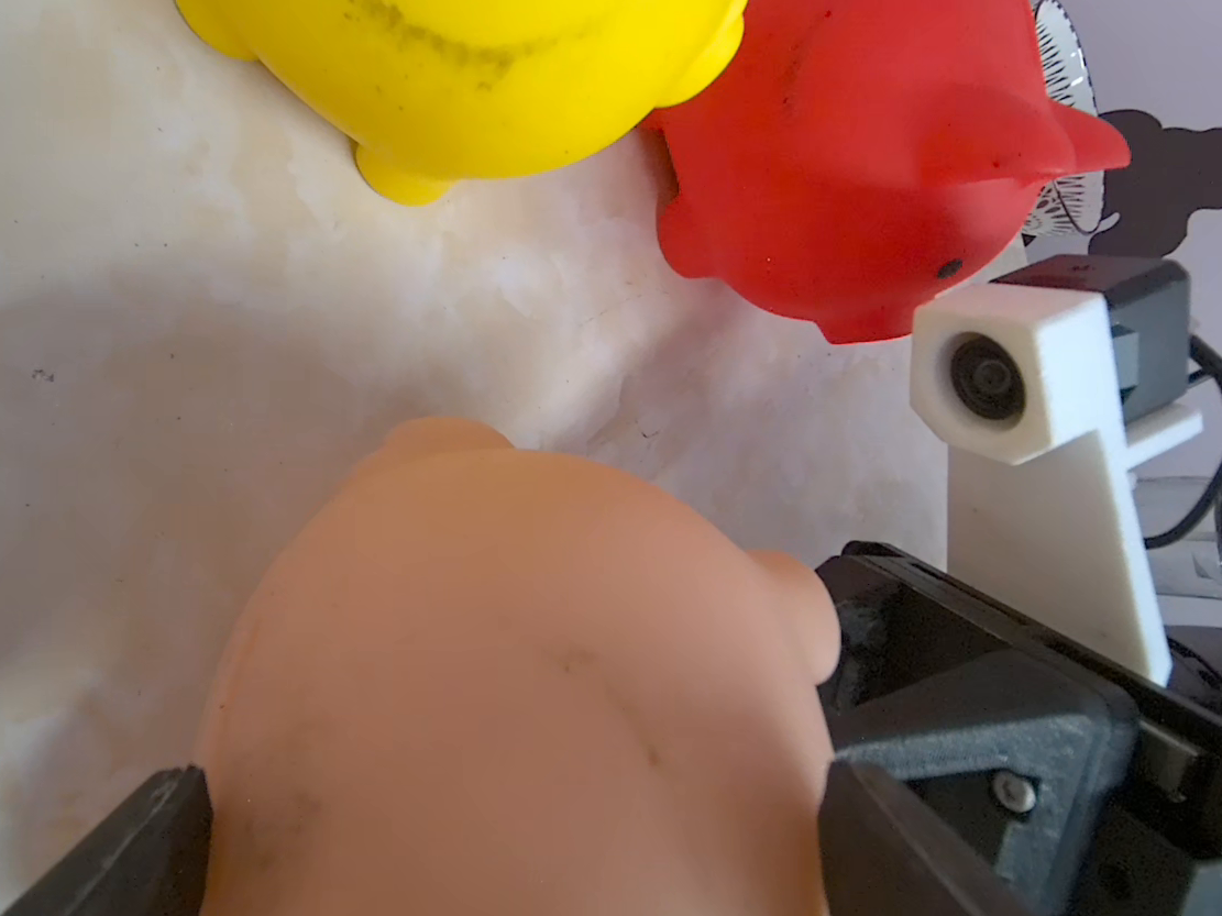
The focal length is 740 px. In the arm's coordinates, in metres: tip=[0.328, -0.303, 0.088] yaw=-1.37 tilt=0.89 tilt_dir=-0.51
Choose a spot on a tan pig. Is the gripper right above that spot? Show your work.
Tan pig: pixel (505, 677)
Where the gripper would land: (505, 815)
Offset right in the image ~ -0.005 m
Offset up in the image ~ 0.017 m
Image right, in the arm's axes = (cos(yaw), sin(yaw)) = (cos(-1.37), sin(-1.37)) = (0.199, -0.980)
Image up, in the arm's axes = (-sin(yaw), cos(yaw)) = (0.980, 0.199)
Move = offset right * image right + offset up * image up = -0.005 * (0.199, -0.980) + 0.017 * (0.980, 0.199) = (0.016, 0.008) m
New position = tip + move = (0.328, -0.303) + (0.016, 0.008) = (0.344, -0.295) m
Distance to move = sqrt(0.016**2 + 0.008**2) = 0.018 m
Lined up (within 0.02 m)? 0.018 < 0.02, so yes
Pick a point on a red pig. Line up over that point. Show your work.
Red pig: pixel (849, 106)
Where the gripper would land: (505, 815)
Offset right in the image ~ 0.113 m
Offset up in the image ~ 0.132 m
Image right, in the arm's axes = (cos(yaw), sin(yaw)) = (cos(-1.37), sin(-1.37)) = (0.199, -0.980)
Image up, in the arm's axes = (-sin(yaw), cos(yaw)) = (0.980, 0.199)
Move = offset right * image right + offset up * image up = 0.113 * (0.199, -0.980) + 0.132 * (0.980, 0.199) = (0.152, -0.084) m
New position = tip + move = (0.328, -0.303) + (0.152, -0.084) = (0.480, -0.387) m
Distance to move = sqrt(0.152**2 + (-0.084)**2) = 0.174 m
Lined up before the move (within 0.02 m)? 0.174 >= 0.02, so no
